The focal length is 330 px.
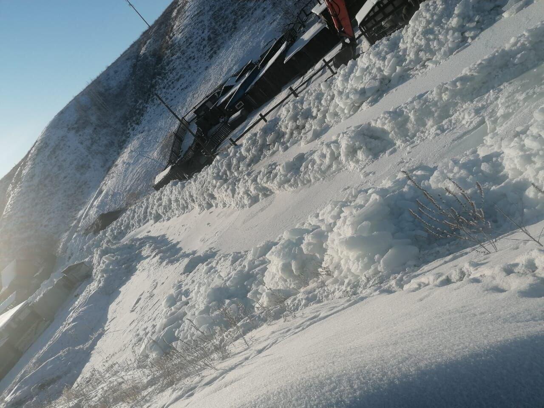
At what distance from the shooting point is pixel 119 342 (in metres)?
12.7

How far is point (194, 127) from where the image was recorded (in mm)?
34281

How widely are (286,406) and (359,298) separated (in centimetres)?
305

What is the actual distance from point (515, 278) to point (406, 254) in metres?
2.14

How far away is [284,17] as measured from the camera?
41531 millimetres

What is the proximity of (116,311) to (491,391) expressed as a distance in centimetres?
1693

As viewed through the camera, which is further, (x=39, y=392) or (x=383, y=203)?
(x=39, y=392)

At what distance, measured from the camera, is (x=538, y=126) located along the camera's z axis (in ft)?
15.6

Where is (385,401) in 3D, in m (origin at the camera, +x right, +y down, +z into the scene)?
(0.65, 1.14, 1.88)

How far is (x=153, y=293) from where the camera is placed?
14.2 m

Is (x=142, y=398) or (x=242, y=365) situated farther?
(x=142, y=398)

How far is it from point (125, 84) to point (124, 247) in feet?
174

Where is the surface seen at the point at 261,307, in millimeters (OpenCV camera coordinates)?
(-237, 2344, 7410)

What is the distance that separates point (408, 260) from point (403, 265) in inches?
3.9

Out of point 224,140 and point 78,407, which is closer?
point 78,407

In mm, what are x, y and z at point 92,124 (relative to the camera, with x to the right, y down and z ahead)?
(-32992, -14598, 60000)

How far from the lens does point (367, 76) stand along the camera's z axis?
1164 cm

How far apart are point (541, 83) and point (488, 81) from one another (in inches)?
56.9

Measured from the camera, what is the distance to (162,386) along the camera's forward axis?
6902 mm

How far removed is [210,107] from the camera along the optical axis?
32656 millimetres

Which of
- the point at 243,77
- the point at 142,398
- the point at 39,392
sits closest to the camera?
the point at 142,398

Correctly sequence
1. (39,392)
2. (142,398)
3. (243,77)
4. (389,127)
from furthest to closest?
1. (243,77)
2. (39,392)
3. (389,127)
4. (142,398)

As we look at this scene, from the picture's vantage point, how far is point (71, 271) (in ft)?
77.3
